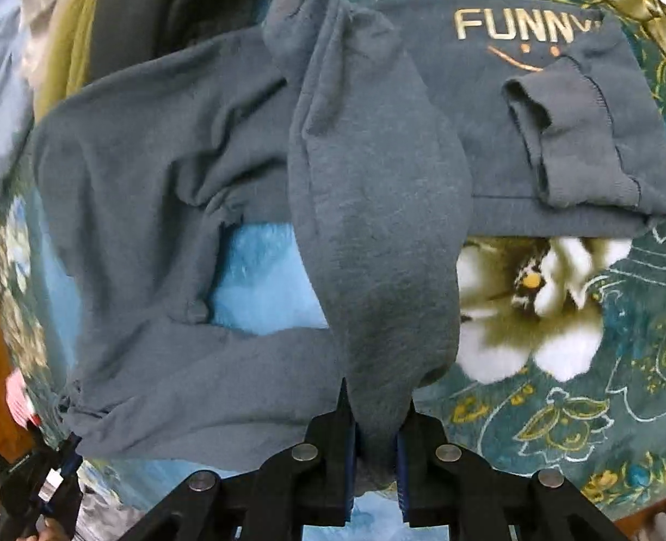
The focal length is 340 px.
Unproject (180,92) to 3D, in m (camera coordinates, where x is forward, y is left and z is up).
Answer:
(0.218, 0.124, 0.141)

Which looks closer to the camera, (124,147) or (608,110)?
(608,110)

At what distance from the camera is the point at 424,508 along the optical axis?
59 millimetres

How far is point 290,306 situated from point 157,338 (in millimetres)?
133

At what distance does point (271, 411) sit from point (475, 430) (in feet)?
0.476

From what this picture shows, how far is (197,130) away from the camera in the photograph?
0.220 meters

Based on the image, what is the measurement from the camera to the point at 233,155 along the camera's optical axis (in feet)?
0.730

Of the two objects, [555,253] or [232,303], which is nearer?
[555,253]

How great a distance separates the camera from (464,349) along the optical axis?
0.651ft

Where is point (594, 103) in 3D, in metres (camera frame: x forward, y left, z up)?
(0.147, -0.167, 0.115)

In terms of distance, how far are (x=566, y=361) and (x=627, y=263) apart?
82 mm

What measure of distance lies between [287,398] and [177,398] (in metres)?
0.100

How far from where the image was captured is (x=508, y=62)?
17.0 cm

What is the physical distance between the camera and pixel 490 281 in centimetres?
18.9

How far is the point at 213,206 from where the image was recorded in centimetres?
23.6

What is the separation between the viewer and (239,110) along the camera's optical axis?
214mm
